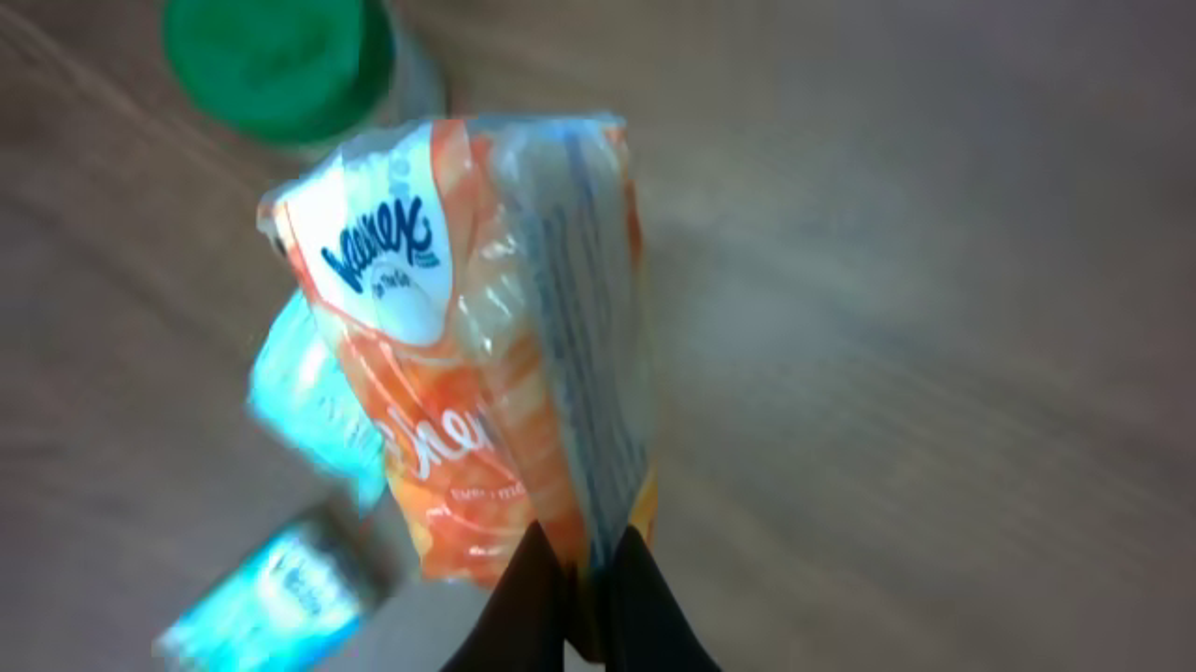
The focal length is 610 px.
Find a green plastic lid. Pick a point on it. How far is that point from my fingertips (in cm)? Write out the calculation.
Where the fingertips would meet: pixel (591, 555), depth ≈ 9.5 cm
Green plastic lid: pixel (281, 62), depth ≈ 18.7 cm
Ahead = object depth − fingertip depth = 18.7 − 9.5 = 9.2 cm
Right of the fingertips ≈ -9.7 cm
Down from the fingertips ≈ -11.9 cm
Straight-line distance = √(ahead² + right² + down²) = √(9.2² + (-9.7)² + (-11.9)²) = 17.9 cm
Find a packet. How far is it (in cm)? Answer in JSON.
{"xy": [455, 232], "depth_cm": 7.2}
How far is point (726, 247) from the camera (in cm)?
26.1
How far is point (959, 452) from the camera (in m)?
0.254
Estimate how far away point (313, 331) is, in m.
0.251
